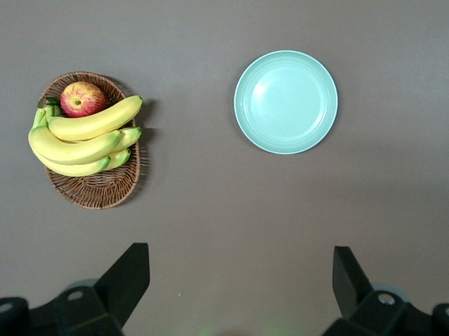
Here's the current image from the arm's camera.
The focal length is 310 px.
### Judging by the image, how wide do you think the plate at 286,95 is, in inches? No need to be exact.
8 inches

